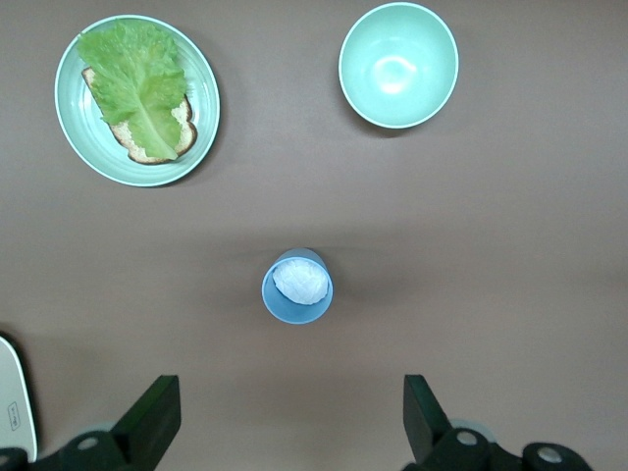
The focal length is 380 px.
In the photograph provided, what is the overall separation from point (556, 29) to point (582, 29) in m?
0.031

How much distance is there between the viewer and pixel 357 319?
1.769 feet

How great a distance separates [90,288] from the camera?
0.529 m

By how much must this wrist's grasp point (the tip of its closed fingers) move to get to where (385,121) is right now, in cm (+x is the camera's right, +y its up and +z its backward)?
(9.2, 20.4, -29.1)

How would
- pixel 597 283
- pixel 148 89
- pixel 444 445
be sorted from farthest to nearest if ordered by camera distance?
pixel 597 283
pixel 148 89
pixel 444 445

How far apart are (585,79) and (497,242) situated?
9.09 inches

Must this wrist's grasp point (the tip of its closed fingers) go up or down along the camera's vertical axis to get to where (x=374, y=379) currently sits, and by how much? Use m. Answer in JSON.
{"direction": "down", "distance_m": 0.143}

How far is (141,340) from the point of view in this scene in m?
0.544

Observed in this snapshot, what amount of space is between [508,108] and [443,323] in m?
0.301

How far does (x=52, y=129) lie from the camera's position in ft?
1.597

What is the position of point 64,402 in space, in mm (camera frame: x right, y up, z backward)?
(-378, -244, -563)

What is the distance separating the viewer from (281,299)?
457 mm

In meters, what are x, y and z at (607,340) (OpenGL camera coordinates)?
(0.423, -0.147, -0.548)

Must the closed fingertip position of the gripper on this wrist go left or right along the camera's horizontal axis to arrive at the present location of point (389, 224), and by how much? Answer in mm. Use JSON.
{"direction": "right", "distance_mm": 107}

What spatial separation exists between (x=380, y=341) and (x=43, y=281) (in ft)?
1.579

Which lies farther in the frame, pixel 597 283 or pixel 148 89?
pixel 597 283

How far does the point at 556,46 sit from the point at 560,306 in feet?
1.137

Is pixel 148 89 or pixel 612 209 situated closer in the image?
pixel 148 89

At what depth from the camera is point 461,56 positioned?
47.3 cm

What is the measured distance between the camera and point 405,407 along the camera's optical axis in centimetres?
14.6

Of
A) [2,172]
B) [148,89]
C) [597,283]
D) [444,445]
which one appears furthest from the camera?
[597,283]

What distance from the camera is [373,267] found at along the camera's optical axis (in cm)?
52.5

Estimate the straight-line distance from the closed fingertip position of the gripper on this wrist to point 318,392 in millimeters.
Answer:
430

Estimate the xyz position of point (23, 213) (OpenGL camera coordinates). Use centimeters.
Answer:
(-39.6, 3.6, -50.8)

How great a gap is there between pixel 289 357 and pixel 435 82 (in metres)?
0.412

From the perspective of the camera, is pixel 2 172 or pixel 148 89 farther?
pixel 2 172

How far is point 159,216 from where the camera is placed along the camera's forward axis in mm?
510
